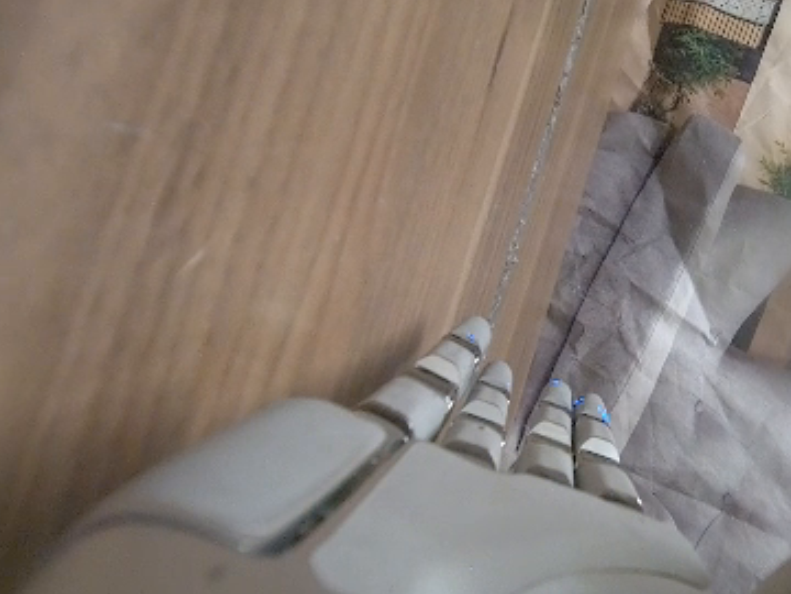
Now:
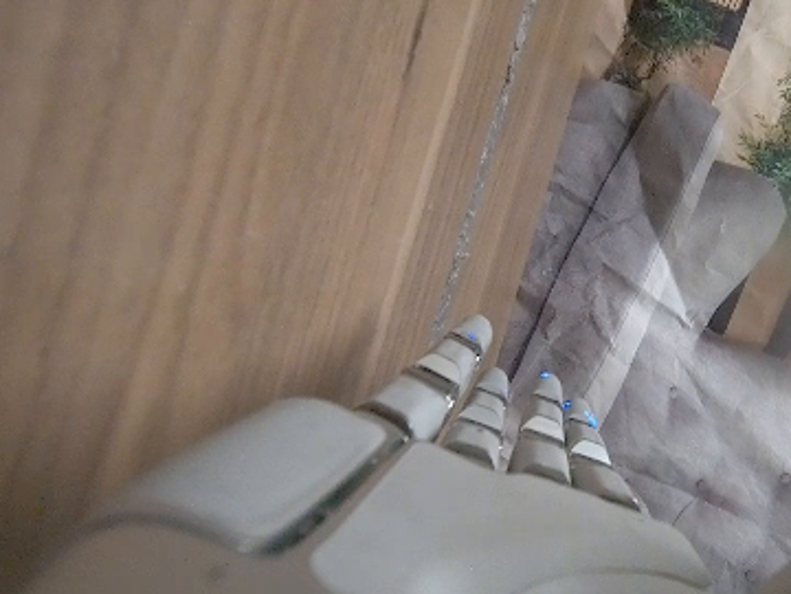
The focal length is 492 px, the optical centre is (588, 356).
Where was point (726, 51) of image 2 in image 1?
[746, 84]
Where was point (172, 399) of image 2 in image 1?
[319, 335]
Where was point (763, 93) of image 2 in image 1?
[782, 122]
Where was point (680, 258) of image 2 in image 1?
[703, 277]
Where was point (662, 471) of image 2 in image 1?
[688, 485]
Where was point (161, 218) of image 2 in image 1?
[332, 176]
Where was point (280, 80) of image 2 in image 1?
[412, 75]
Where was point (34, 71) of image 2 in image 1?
[285, 45]
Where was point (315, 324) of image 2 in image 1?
[410, 296]
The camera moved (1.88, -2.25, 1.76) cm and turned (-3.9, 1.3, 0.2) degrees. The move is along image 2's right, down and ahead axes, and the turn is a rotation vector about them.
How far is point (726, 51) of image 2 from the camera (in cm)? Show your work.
In image 1: (746, 84)
Lens distortion: small, but non-square pixels can throw off triangulation
Depth ≈ 52.4 cm
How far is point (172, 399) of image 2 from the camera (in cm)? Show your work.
In image 1: (319, 335)
Lens distortion: small
Corrected for the turn = (319, 335) rotated by (3.9, -1.3, -0.2) degrees = (303, 302)
Parallax in x = 303 - 172 = 131 px
Pixels from centre = 303 - 588 = -285 px
Depth = (focal length · move right - pixels from centre · move ahead) / parallax = (492 · 1.88 - (-285) · 1.76) / 131 = (924.96 - (-501.6)) / 131 = 1426.56 / 131 = 10.9 cm
